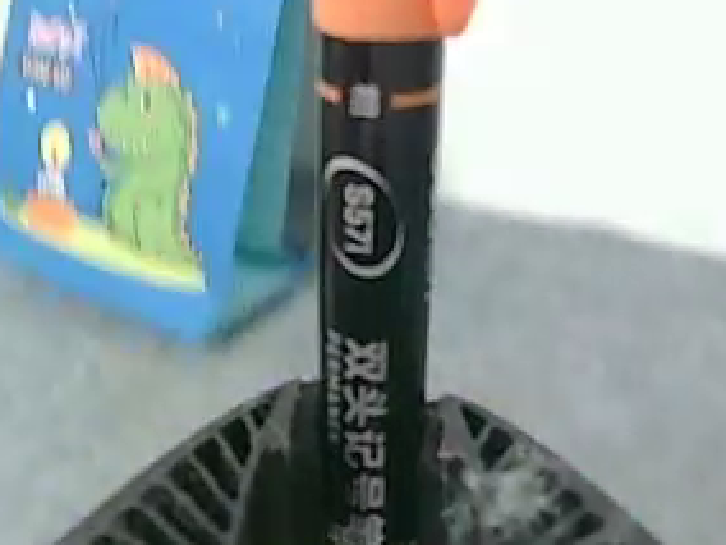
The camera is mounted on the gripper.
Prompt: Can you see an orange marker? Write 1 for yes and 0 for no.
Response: 1

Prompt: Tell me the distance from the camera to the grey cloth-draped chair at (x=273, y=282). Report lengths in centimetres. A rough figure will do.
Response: Not in this picture

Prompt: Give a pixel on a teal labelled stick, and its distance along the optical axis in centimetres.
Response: Not visible

